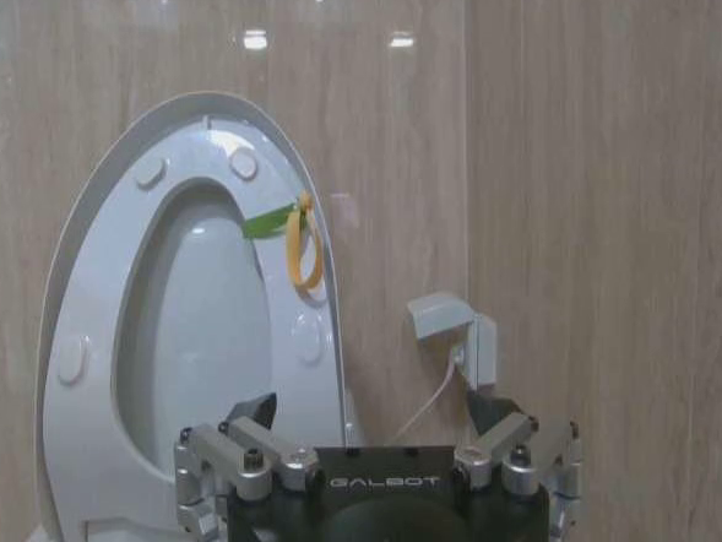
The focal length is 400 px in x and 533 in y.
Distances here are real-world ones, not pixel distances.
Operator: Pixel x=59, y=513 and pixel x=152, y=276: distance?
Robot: 247 millimetres
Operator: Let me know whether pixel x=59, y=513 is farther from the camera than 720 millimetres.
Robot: No
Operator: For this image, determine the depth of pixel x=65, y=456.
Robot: 475 millimetres
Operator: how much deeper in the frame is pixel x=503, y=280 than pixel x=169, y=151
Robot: 118 millimetres
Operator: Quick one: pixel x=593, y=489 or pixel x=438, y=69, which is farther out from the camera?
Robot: Pixel x=438, y=69
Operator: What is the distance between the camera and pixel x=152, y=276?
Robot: 553 millimetres
